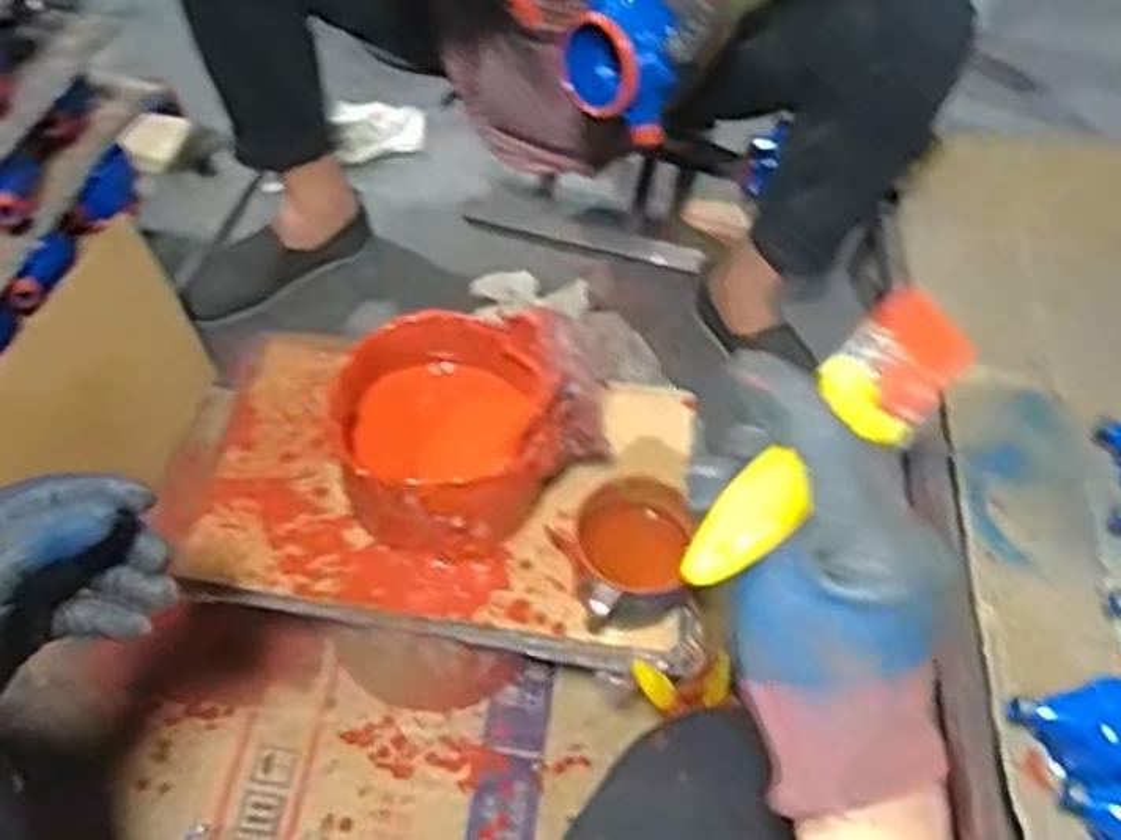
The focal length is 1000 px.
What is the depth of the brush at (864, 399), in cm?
35.3
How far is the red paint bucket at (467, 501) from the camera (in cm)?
78.3
